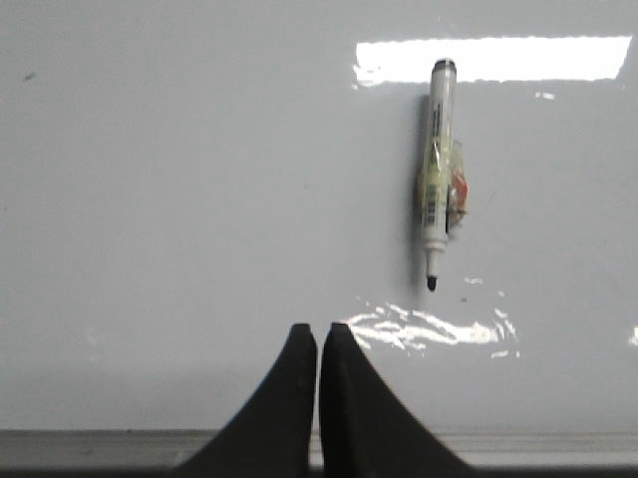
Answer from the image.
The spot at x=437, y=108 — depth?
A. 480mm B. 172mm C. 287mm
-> C
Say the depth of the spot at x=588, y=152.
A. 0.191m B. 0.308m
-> B
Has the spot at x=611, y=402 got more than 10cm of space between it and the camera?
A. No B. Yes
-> B
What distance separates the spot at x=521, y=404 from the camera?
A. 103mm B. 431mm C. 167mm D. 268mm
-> D
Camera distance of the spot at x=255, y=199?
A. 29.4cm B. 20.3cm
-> A
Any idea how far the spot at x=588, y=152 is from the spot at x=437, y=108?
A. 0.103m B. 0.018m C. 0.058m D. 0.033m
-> A
